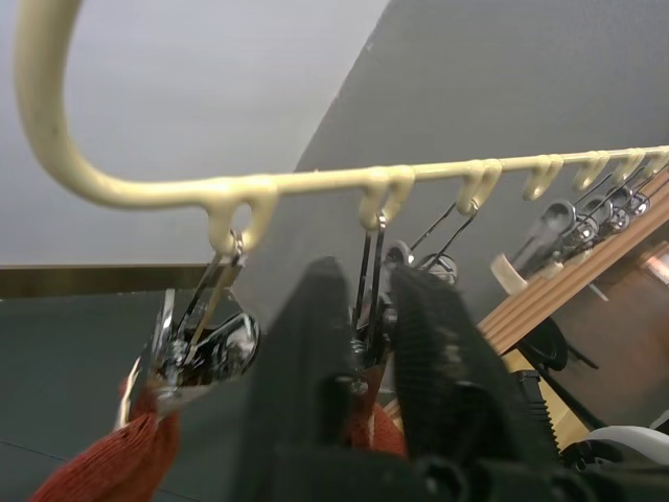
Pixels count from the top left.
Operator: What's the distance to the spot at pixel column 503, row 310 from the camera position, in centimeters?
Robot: The spot at pixel column 503, row 310 has a depth from the camera of 54.7 cm.
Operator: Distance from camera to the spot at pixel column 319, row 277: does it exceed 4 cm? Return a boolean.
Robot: true
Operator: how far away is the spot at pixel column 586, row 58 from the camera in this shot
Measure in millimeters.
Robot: From the lens, the spot at pixel column 586, row 58 is about 635 mm away.
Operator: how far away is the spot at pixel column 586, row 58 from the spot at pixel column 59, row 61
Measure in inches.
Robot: A string stretched from the spot at pixel column 59, row 61 to the spot at pixel column 586, row 58 would measure 30.2 in.
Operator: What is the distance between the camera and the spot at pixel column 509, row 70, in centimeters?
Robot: From the viewpoint of this photo, the spot at pixel column 509, row 70 is 72.5 cm away.
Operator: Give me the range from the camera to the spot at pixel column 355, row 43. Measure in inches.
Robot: Looking through the camera, the spot at pixel column 355, row 43 is about 39.9 in away.
